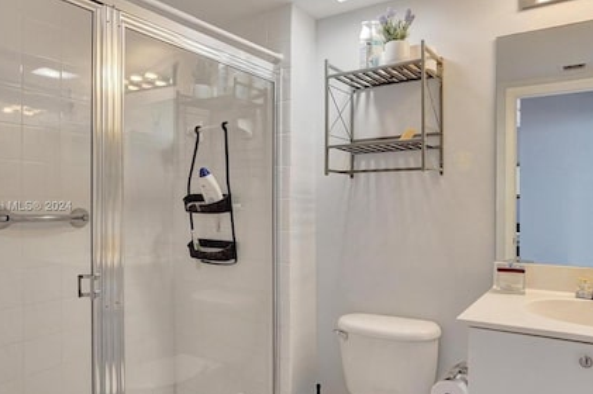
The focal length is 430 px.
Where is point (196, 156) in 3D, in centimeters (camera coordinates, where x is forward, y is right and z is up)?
(205, -45, 18)

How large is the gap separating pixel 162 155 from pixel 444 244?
1.30m

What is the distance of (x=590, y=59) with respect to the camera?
155cm

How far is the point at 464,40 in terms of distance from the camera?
184 centimetres

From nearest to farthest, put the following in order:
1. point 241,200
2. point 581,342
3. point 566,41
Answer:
point 581,342 < point 566,41 < point 241,200

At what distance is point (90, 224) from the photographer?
5.16 feet

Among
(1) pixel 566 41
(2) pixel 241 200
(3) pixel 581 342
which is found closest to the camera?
(3) pixel 581 342

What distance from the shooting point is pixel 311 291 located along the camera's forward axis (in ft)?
7.41

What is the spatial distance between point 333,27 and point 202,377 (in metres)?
1.87

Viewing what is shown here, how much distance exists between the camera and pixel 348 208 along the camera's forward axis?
2.16 m

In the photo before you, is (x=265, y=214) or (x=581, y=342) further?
(x=265, y=214)

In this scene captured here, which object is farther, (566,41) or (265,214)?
(265,214)

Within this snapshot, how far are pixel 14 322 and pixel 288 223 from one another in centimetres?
115

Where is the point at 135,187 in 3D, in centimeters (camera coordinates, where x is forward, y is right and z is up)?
(176, -62, 3)

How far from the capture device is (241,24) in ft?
7.79

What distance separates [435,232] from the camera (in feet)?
6.20

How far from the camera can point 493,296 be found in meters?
1.55

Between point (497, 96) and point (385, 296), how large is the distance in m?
1.04

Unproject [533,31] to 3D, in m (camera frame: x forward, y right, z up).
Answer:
(1.66, 0.96, 0.67)

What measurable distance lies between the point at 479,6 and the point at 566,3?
0.34 meters

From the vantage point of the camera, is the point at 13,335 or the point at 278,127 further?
the point at 278,127

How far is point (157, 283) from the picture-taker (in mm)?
1971

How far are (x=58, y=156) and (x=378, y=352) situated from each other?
1474 mm
